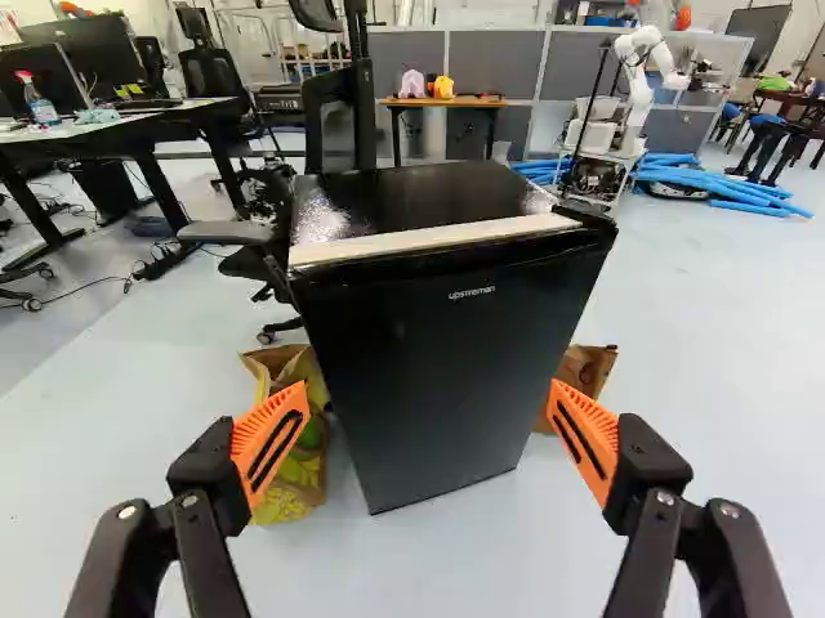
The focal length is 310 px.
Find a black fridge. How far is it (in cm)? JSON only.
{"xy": [442, 282], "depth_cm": 41.2}
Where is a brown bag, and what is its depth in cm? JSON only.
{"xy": [585, 366], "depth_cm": 97.0}
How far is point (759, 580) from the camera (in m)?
0.078
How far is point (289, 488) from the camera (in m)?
0.829
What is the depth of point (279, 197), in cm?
216.7
